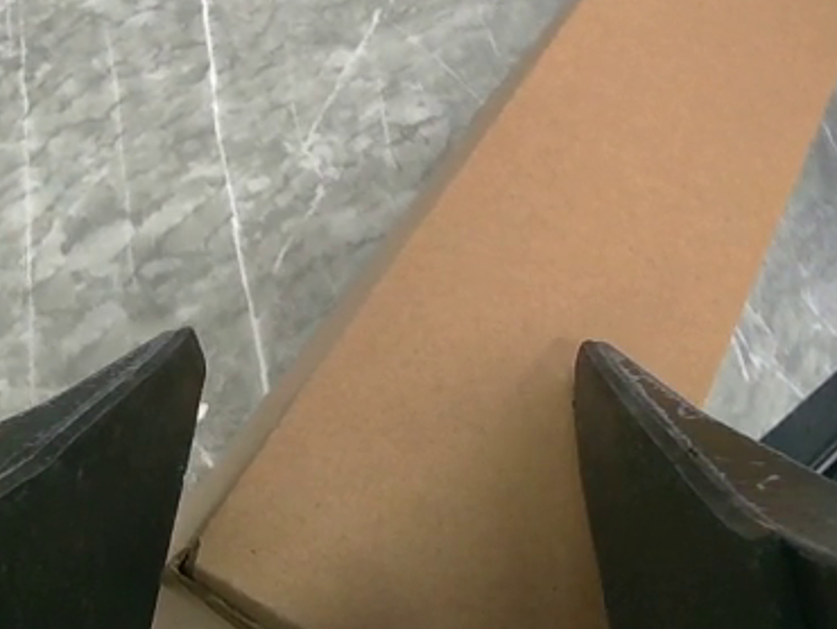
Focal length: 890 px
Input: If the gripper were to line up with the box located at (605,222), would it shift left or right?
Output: right
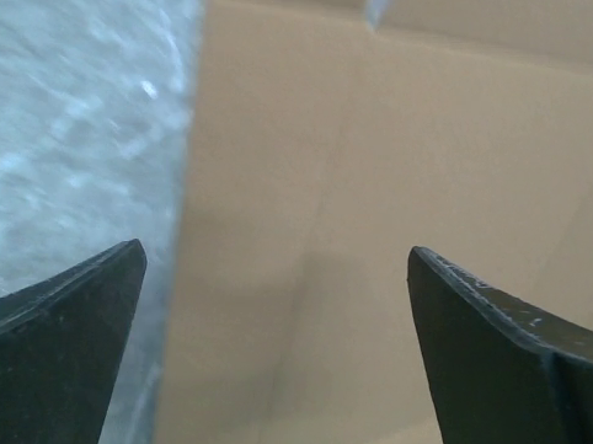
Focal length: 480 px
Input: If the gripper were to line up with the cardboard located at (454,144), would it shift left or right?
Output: right
